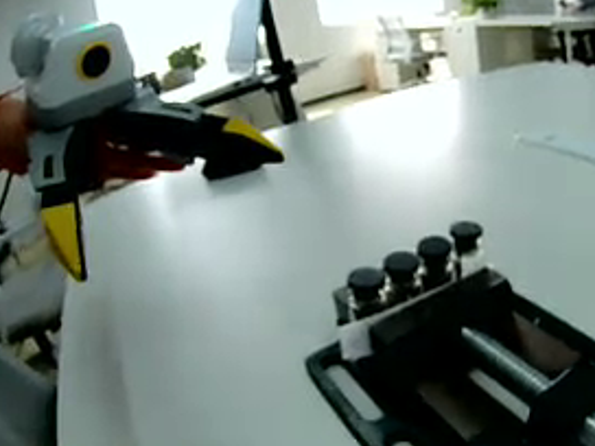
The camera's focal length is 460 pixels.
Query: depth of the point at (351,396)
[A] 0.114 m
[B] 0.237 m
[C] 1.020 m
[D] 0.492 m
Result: [B]
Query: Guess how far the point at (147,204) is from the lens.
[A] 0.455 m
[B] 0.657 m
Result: [B]
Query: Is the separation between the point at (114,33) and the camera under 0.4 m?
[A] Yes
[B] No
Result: [A]
